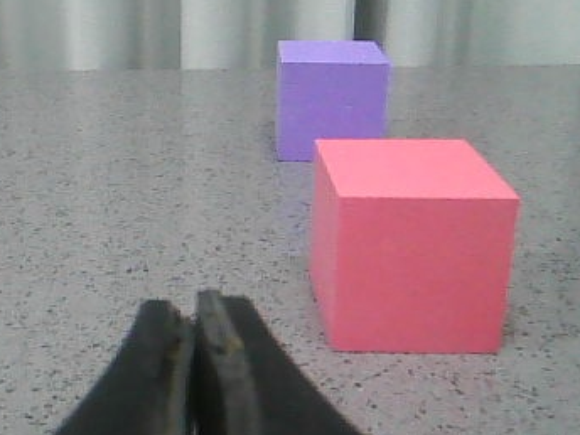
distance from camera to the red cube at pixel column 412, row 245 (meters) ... 0.290
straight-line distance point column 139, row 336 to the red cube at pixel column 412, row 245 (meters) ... 0.193
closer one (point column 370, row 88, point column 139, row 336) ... point column 139, row 336
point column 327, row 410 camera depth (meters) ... 0.089
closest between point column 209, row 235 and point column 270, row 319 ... point column 270, row 319
